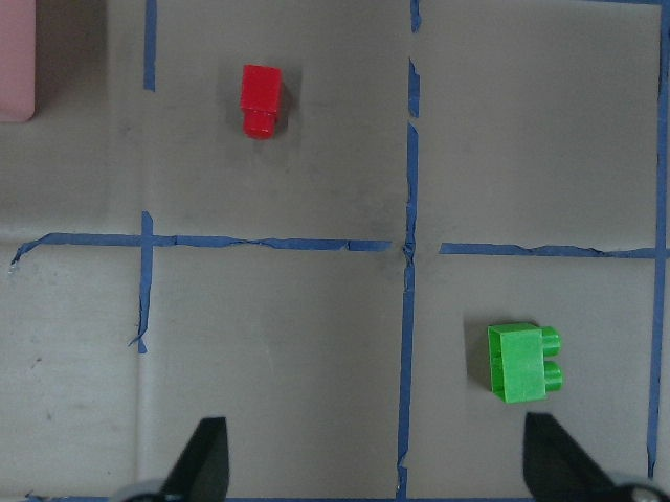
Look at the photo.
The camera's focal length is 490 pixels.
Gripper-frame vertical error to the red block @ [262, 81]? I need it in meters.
You'd move 0.171m up.
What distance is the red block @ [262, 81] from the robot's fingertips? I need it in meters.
The gap is 0.326m.
